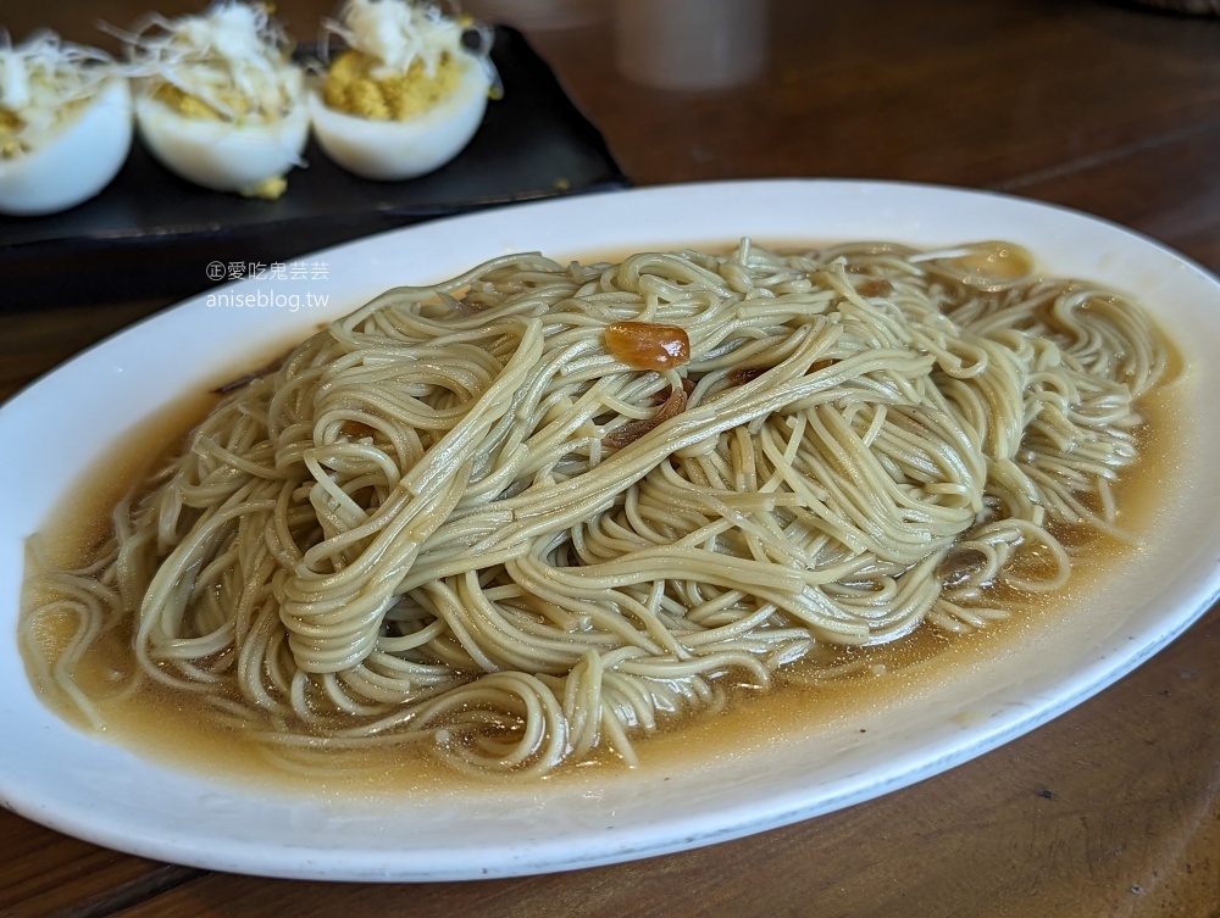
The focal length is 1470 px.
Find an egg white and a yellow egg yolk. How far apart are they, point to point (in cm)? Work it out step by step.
Egg white: pixel (403, 135), depth: about 39.9 cm
Yellow egg yolk: pixel (388, 89), depth: about 40.7 cm
Offset in the image plane: about 1.5 cm
Depth offset = 40.7 - 39.9 = 0.8 cm
Straight-line distance = sqrt(offset in the image plane^2 + depth offset^2) = sqrt(1.5^2 + 0.8^2) = 1.7 cm
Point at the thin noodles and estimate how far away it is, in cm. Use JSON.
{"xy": [611, 496], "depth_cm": 27.2}
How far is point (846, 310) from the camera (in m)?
0.294
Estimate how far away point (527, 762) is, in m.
0.251
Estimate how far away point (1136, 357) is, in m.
0.319
